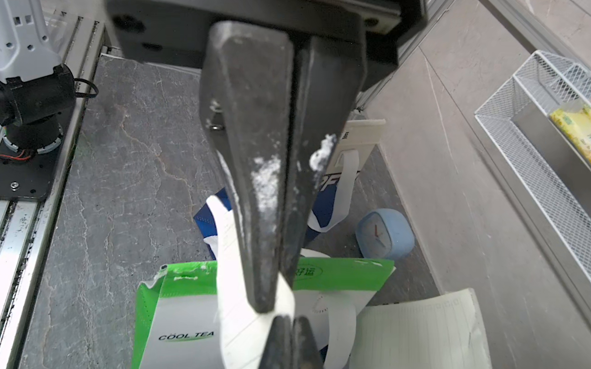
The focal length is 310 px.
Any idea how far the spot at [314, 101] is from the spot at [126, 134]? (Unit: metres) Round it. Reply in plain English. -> The spot at [314, 101] and the spot at [126, 134] sit about 0.55 m from each other.
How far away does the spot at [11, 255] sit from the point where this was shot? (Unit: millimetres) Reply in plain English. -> The spot at [11, 255] has a depth from the camera of 383 mm.
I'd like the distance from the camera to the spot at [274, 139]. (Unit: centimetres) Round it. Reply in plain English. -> In camera coordinates, the spot at [274, 139] has a depth of 8 cm.
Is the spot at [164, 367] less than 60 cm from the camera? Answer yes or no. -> yes
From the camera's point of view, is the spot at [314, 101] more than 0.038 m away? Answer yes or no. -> yes
